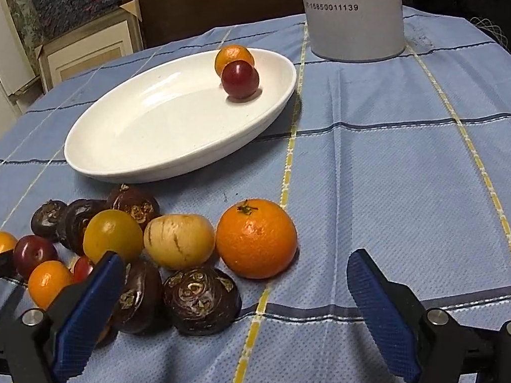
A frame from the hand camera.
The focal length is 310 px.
- If the robot picked up the white plate at pixel <169, 121>, which horizontal direction would it need to carry it to reach the large orange at pixel <256, 234>? Format: JSON
- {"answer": "right"}
- quick one: in the image, would the large orange at pixel <256, 234> go down or up to get to the white plate at pixel <169, 121>? Format: JSON
- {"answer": "up"}
- Would the red fruit at pixel <239, 76> turn out too wide for fingers spreading to 2.3 cm? Format: JSON
- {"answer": true}
- camera-relative depth of the large orange at pixel <256, 234> versus the white plate at pixel <169, 121>: closer or farther? Format: JSON
- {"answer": "closer"}
- Would getting the red fruit at pixel <239, 76> to the large orange at pixel <256, 234> involve moving it closer to the camera or farther from the camera? Format: JSON
- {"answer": "closer"}
- The large orange at pixel <256, 234> narrower than 8 cm? Format: JSON
- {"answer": true}
- For moving the large orange at pixel <256, 234> to the red fruit at pixel <239, 76>, state the direction in the image: up or down. Format: JSON
- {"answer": "up"}
